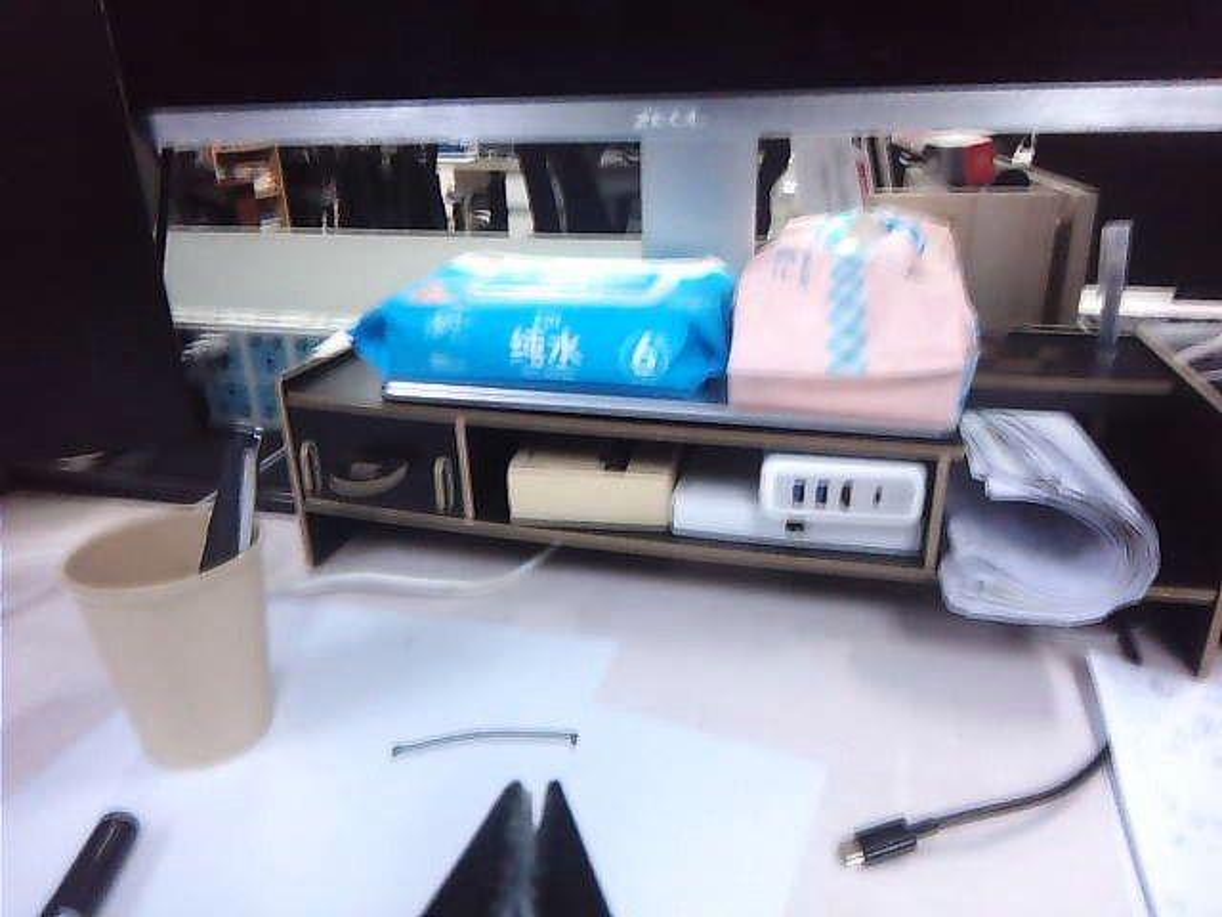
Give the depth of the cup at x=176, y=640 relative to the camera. 336 millimeters
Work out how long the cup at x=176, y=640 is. 110 millimeters
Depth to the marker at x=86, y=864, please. 304 millimeters
